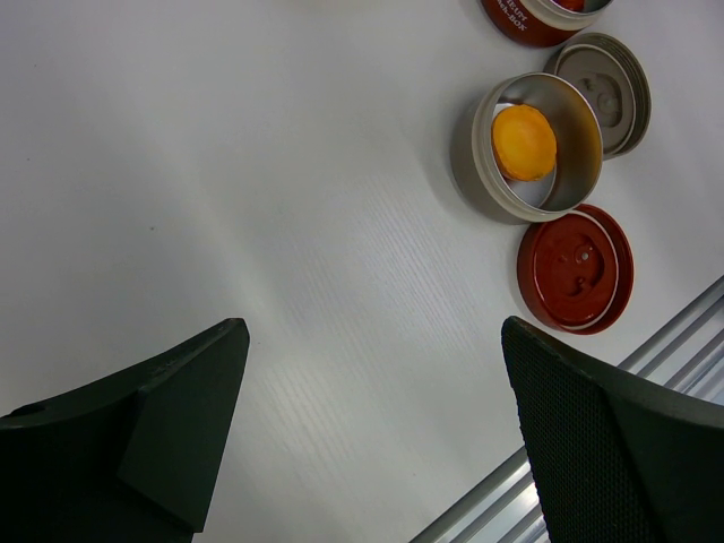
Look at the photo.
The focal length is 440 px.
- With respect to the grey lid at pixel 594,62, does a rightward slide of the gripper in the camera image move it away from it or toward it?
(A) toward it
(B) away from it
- A
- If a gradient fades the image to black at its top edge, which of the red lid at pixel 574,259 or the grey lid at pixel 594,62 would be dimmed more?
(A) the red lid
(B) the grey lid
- B
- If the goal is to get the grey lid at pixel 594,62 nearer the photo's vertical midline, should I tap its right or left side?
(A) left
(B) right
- B
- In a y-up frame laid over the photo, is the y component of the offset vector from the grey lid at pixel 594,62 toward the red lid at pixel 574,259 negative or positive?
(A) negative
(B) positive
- A
